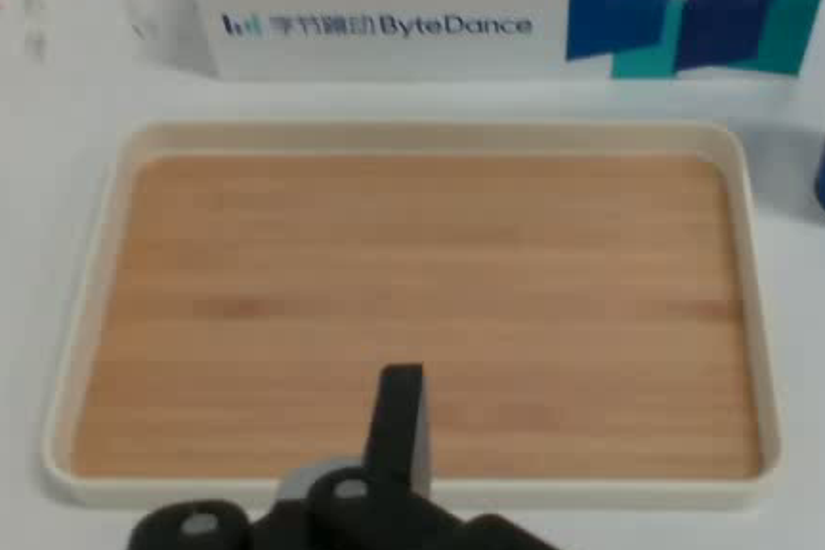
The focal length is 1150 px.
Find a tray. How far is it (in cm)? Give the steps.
Position in the image: (562, 268)
Edge pixels: (75, 315), (762, 315)
Span in the image = 762 − 75 = 687 px
Actual span ≈ 29.9 cm
Depth = focal length × actual span / span in the image = 1150 × 29.9 / 687 = 50.1 cm
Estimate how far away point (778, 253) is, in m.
0.535
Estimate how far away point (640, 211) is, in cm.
54.6
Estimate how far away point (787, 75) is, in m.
0.594
